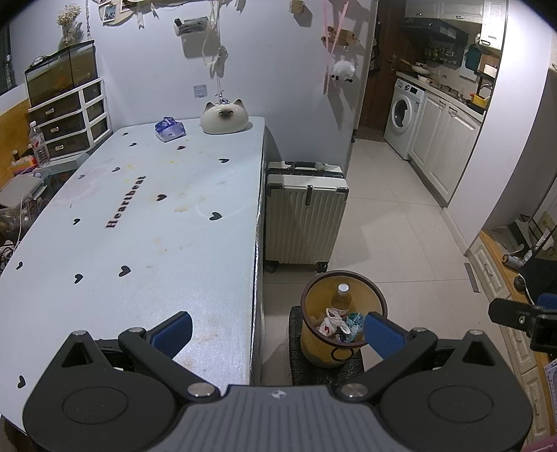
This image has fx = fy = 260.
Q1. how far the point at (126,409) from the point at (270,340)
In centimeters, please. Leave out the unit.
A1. 113.9

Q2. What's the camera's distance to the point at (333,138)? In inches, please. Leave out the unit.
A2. 42.1

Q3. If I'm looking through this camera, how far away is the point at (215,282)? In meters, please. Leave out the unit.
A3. 0.430

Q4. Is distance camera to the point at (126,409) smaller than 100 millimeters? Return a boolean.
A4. true

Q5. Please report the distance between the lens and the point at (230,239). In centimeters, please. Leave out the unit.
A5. 49.8

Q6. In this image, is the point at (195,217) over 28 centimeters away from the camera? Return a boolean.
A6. true

